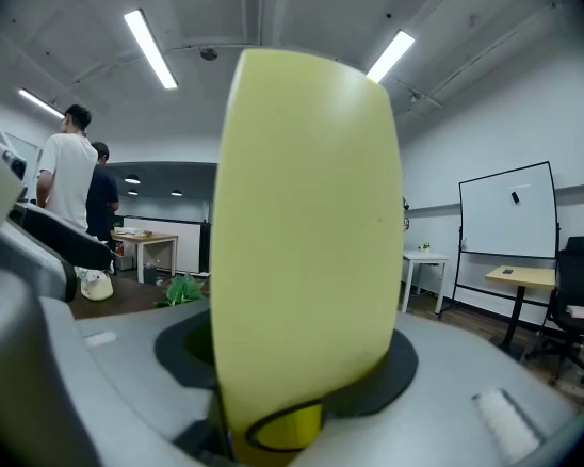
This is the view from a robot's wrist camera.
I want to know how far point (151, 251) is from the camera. ~2.31 meters
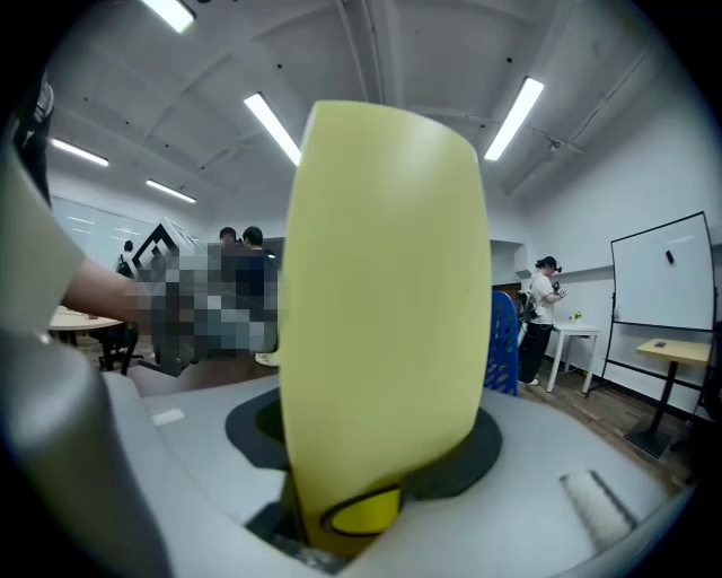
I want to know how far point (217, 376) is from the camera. ~0.40 meters
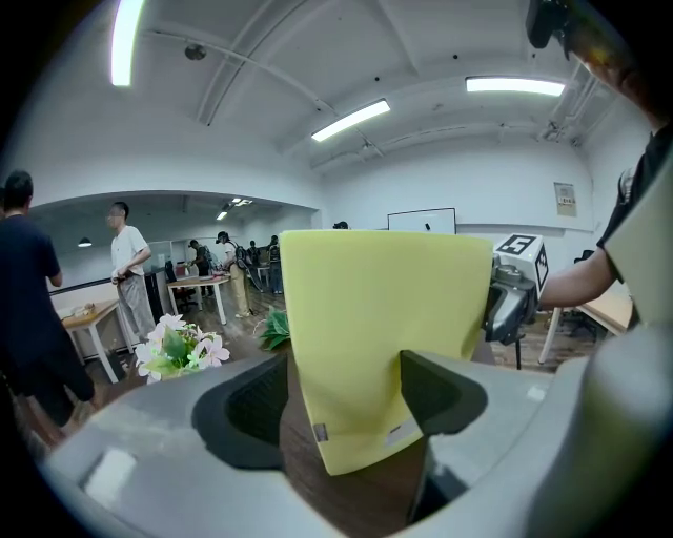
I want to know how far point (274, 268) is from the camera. ~3.84 meters
